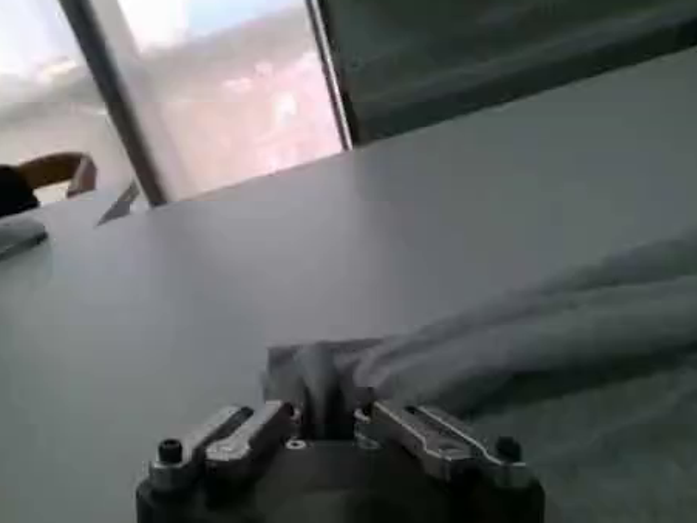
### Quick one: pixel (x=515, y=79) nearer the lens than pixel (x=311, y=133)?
yes

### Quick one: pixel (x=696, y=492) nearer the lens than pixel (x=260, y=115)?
yes

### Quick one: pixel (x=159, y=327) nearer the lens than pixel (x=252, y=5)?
yes

